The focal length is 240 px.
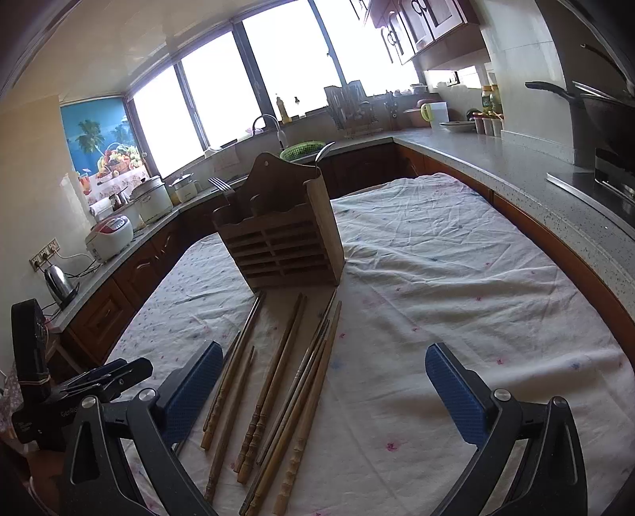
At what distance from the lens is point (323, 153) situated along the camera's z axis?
112.0 centimetres

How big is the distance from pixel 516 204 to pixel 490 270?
0.159m

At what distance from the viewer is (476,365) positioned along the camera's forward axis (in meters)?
0.157

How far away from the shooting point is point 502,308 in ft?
0.618

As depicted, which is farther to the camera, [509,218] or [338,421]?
[509,218]

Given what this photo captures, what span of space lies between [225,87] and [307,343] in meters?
2.090

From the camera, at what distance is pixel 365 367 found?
197 millimetres

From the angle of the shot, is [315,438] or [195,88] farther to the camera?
[195,88]

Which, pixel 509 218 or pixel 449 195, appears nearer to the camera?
pixel 509 218

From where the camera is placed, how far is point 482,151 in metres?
0.479

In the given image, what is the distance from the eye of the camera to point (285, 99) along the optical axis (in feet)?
4.912

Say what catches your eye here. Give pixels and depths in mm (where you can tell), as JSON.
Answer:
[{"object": "spoon", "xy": [326, 151]}, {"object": "fork", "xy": [219, 183]}, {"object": "chopsticks", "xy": [274, 381], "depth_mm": 205}]

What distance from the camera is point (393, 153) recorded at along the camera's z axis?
1.102m

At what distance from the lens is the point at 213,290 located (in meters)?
0.394

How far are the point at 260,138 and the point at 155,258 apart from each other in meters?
1.090

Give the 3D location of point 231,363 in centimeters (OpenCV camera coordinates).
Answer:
(-9.8, 9.9, 23.9)

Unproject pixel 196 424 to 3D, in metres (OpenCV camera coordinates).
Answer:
(-0.125, 0.152, 0.184)

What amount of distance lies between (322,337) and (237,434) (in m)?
0.127
